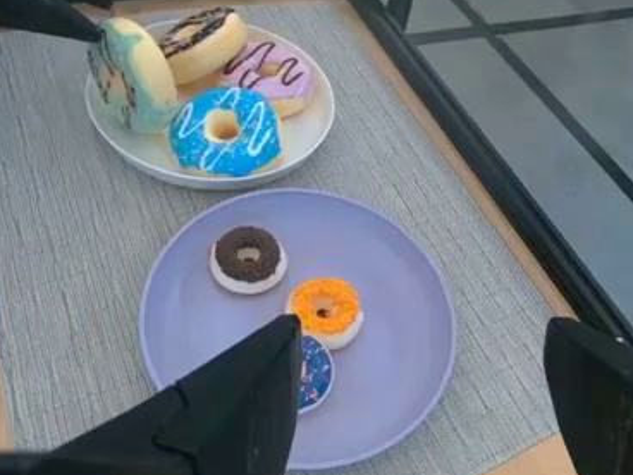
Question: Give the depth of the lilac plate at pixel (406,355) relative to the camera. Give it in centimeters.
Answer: 36.7 cm.

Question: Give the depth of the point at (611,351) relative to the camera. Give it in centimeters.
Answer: 8.4 cm.

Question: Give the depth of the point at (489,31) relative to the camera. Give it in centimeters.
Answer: 236.3 cm.

